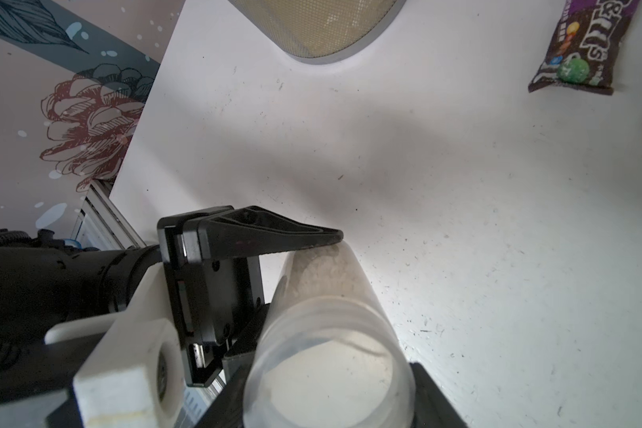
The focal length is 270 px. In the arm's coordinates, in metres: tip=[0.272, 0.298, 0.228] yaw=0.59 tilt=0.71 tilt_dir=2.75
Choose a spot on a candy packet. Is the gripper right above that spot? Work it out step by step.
Candy packet: at (595, 20)
Spot straight below the gripper: (418, 295)
Gap right in the picture ≈ 0.150 m
Gap up in the picture ≈ 0.219 m
Picture right, in the arm's axes = (cos(yaw), sin(yaw)) = (cos(0.59), sin(0.59)) = (0.831, 0.556)
Picture up, in the arm's axes = (-sin(yaw), cos(yaw)) = (-0.556, 0.831)
Move = gap right × picture right + gap up × picture up = 0.150 × (0.831, 0.556) + 0.219 × (-0.556, 0.831) = (0.003, 0.265) m
Target = tip + move = (0.272, 0.298) + (0.003, 0.265) = (0.275, 0.563) m
Length of the move = √(0.003² + 0.265²) = 0.265 m
Lined up (within 0.02 m)? 0.265 ≥ 0.02, so no
